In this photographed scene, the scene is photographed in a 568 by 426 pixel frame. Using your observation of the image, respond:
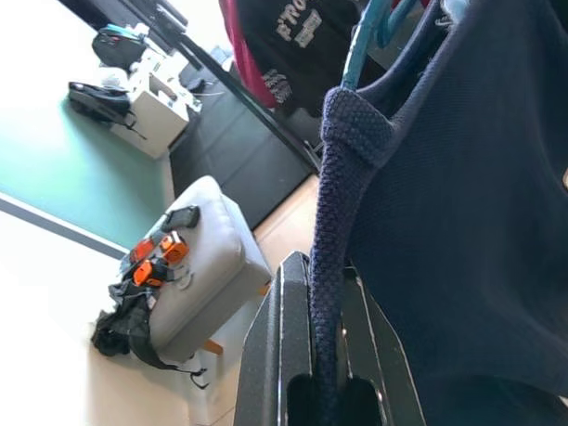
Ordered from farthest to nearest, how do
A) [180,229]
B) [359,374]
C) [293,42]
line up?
[180,229] > [293,42] > [359,374]

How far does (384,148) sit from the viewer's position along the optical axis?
76 mm

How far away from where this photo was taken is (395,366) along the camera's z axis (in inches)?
2.56

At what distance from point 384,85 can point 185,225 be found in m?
1.205

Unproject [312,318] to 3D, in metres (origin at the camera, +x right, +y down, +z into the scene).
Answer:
(0.005, 0.020, 0.072)

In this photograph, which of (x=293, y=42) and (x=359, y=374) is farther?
(x=293, y=42)

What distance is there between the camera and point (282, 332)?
2.72 inches

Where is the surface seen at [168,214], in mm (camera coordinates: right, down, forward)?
(-411, 6, 1341)

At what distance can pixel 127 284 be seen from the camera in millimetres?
1238

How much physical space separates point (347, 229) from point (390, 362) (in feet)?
0.084

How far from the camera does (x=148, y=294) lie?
3.920 ft

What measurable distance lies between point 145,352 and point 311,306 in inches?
47.00

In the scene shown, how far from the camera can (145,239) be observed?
54.45 inches

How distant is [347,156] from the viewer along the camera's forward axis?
7.4 cm

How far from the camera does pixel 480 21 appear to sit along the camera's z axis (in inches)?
4.28

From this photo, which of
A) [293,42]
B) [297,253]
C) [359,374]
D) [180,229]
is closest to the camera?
[359,374]

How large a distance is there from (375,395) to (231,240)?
1080 millimetres

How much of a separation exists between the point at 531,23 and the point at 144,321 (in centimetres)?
120.0

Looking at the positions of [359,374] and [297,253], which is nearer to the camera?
[359,374]

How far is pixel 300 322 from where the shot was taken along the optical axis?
0.071 meters

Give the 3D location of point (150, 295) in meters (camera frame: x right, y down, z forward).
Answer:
(-0.423, 0.262, 1.197)

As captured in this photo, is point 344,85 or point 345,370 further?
point 344,85

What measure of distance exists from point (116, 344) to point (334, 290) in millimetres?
1248
